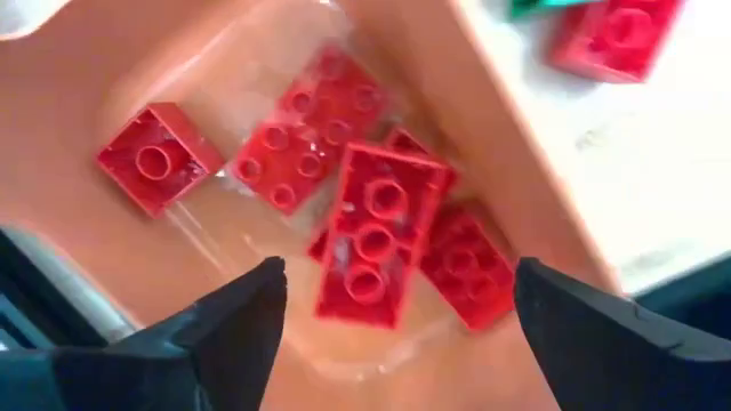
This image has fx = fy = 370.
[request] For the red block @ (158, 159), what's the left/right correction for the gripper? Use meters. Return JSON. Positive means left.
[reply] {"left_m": 0.091}
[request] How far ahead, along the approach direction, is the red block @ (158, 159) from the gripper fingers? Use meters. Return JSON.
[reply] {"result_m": 0.042}
